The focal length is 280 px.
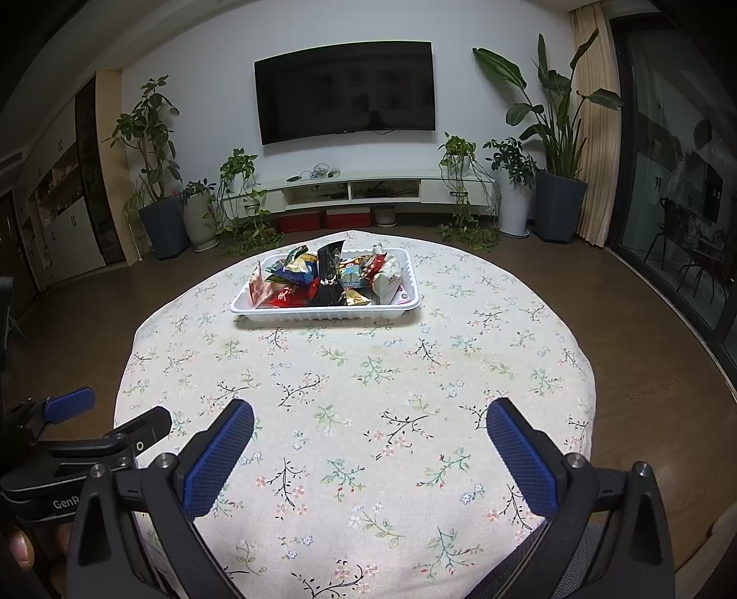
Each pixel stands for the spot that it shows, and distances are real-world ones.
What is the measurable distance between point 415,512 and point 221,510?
0.160m

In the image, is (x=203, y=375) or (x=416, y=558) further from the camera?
(x=203, y=375)

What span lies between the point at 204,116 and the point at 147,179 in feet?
2.452

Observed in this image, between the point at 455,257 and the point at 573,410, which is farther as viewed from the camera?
the point at 455,257

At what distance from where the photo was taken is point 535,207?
185.8 cm

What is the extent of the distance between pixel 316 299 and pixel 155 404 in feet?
0.919

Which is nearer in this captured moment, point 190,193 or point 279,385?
point 279,385

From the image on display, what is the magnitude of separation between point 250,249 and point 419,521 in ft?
6.983

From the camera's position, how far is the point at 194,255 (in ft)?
6.653

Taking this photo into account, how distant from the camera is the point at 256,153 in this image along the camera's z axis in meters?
1.823

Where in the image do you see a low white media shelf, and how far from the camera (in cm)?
[359, 189], 195.6 cm

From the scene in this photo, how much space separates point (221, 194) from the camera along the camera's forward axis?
1858 millimetres

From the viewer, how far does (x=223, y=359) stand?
1.148ft

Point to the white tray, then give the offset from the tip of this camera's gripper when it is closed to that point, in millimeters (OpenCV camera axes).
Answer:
[322, 310], offset (-62, -48, 231)

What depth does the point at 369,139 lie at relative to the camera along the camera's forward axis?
1.839 meters

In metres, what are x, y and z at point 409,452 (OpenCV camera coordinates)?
(0.034, 0.114, 0.222)

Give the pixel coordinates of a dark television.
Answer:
(346, 90)

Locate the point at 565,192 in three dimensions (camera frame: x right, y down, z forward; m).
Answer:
(1.488, -0.960, 1.598)

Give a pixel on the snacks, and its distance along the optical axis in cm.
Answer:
(322, 278), 40.1 cm

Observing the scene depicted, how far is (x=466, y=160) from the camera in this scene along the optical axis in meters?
1.842

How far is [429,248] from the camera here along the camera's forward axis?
56.4 centimetres

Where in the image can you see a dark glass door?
[681,184]
